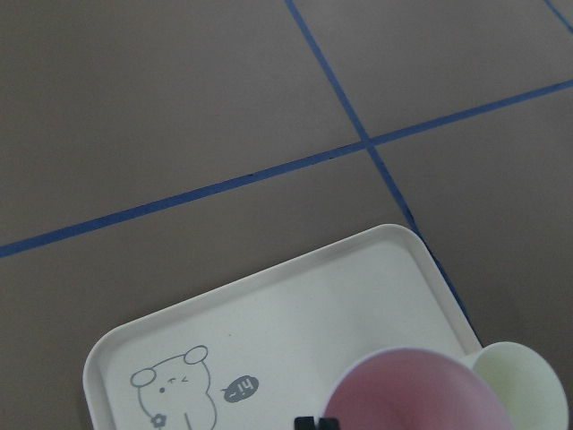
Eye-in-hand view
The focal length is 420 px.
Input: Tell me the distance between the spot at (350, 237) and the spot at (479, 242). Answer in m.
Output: 0.155 metres
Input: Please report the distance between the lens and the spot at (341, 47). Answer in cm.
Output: 53.4 centimetres
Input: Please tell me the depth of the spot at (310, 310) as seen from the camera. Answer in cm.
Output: 38.3 centimetres
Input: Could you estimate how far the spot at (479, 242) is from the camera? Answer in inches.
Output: 18.1 inches
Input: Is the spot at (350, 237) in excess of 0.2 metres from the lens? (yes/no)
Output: Yes
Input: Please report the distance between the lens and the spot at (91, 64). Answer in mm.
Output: 437 millimetres
